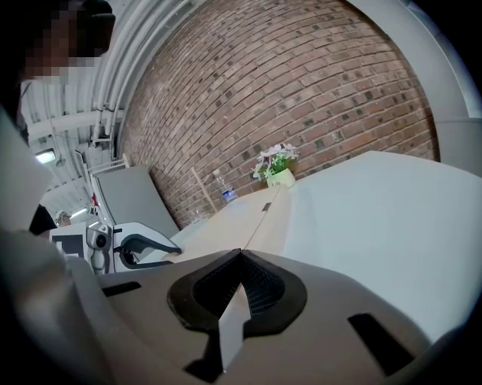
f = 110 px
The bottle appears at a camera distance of 55.0 cm.
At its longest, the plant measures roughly 21.3 cm.
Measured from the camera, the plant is 43.1 cm away.
